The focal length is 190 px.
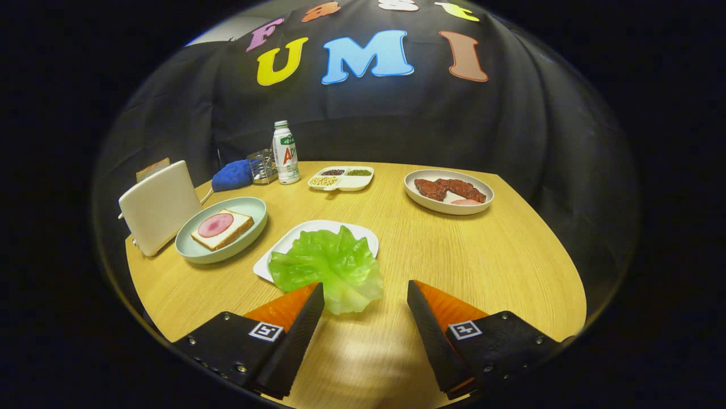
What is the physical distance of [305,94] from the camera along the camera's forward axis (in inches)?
22.77

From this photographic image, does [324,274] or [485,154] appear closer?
[324,274]

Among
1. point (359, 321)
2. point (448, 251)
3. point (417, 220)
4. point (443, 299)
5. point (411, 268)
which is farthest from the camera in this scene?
point (417, 220)

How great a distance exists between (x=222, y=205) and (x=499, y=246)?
21.92 inches

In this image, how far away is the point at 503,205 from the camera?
13.83 inches

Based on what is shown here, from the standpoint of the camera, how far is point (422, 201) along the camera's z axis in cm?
33.9

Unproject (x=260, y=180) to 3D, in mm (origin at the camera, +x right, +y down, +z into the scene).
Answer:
(-338, -112, 501)

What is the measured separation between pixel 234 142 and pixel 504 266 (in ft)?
4.045

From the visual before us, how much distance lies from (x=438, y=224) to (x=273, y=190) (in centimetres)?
43.6

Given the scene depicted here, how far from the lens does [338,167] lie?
22.22 inches

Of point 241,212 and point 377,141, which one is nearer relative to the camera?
point 241,212

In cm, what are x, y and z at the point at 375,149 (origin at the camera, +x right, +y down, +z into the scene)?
(2.7, -26.3, 65.4)

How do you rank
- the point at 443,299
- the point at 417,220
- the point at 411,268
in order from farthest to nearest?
the point at 417,220, the point at 411,268, the point at 443,299

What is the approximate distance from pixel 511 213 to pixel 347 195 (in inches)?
14.86

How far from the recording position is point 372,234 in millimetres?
270

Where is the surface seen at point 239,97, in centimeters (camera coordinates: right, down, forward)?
(-69.3, -70.3, 61.3)

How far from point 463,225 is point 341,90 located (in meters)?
0.656

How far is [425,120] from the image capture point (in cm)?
54.9

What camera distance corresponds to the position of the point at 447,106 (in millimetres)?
499

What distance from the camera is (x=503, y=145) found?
51.2cm

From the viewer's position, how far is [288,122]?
2.176ft

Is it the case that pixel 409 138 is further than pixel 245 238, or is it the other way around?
pixel 409 138

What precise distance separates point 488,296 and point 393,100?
66.7 cm
